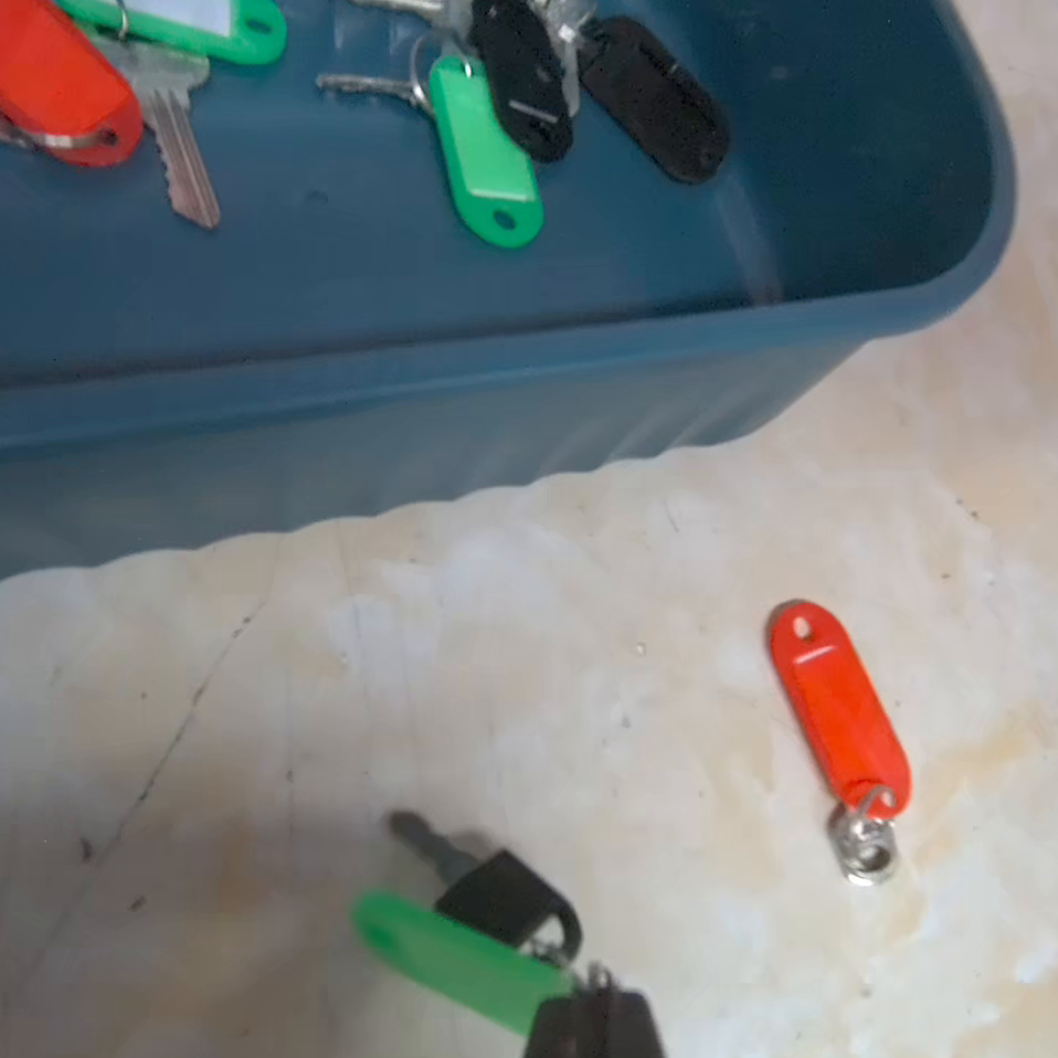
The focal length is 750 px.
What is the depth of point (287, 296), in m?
0.158
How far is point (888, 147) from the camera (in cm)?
16.6
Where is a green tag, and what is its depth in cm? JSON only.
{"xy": [483, 162], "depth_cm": 17.7}
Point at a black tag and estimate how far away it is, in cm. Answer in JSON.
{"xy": [637, 80], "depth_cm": 20.2}
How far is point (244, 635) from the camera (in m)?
0.138
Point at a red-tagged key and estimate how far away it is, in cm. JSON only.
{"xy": [822, 673], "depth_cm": 17.3}
